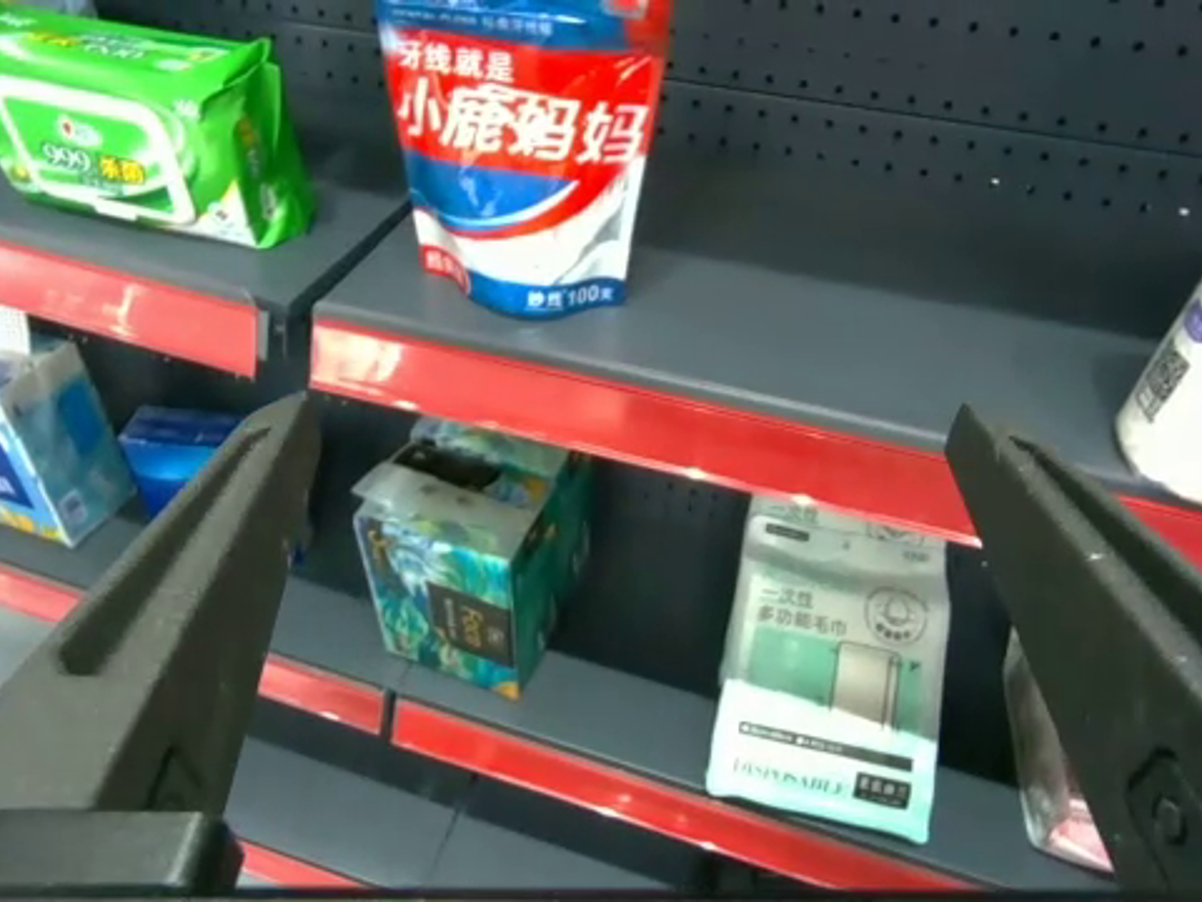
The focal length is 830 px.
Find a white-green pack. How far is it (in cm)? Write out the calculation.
Position in the image: (825, 735)
Edge pixels: (724, 652), (940, 683)
Apparent size = sqrt((940 - 724)**2 + (683 - 652)**2) = 218 px
Physical size ~ 16.8 cm
Depth = focal length * physical size / apparent size = 830 * 16.8 / 218 = 64.0 cm
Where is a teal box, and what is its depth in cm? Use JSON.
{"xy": [3, 404], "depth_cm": 66.3}
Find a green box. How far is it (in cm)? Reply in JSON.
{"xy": [131, 121], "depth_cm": 42.8}
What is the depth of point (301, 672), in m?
0.686
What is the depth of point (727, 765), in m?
0.628
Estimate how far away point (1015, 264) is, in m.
0.508
